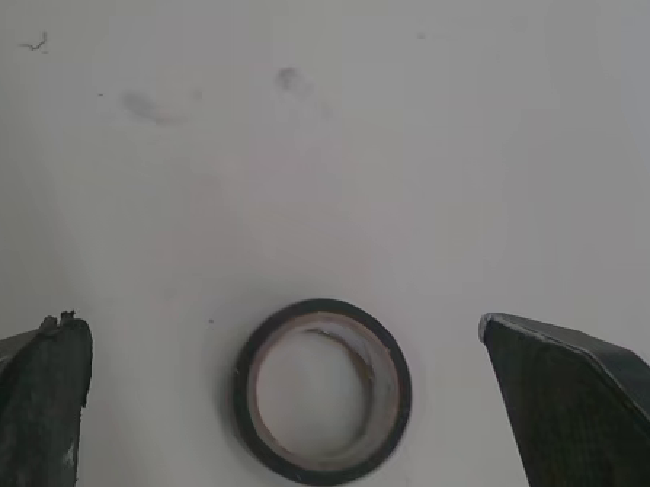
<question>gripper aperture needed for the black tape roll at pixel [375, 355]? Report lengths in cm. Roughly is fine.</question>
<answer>5 centimetres.</answer>
